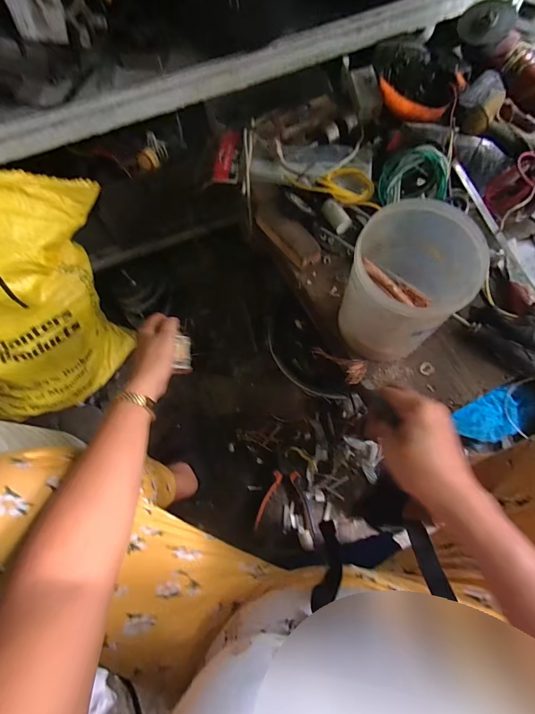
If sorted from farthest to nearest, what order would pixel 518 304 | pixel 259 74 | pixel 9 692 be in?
pixel 259 74
pixel 518 304
pixel 9 692

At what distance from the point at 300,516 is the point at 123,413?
0.486 metres

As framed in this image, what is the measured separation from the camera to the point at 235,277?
88.8cm

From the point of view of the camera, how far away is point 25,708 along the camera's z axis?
18.8 cm

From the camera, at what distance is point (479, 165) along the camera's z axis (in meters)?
0.576

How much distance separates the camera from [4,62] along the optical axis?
506mm

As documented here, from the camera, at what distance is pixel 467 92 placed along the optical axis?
0.565 m

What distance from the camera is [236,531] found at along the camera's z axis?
2.400 ft

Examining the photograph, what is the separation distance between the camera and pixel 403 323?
37.3 cm

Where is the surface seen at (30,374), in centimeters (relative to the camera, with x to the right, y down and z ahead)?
(-45.9, 3.5, 67.5)

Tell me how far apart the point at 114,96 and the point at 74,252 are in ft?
0.912

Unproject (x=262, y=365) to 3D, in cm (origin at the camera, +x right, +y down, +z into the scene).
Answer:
(-1.1, 2.1, 84.4)

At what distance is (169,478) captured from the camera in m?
0.582

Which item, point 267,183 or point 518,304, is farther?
point 267,183

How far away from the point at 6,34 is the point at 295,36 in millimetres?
448

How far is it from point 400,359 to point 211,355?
53.3 cm

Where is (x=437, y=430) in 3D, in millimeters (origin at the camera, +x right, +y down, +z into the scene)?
(151, 65, 310)

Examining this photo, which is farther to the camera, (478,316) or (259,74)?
(259,74)

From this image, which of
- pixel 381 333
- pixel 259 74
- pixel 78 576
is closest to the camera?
pixel 78 576

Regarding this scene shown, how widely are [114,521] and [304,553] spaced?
19.19 inches

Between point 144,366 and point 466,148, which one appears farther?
point 466,148

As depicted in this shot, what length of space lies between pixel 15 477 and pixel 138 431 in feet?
0.397

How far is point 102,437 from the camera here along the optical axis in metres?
0.379
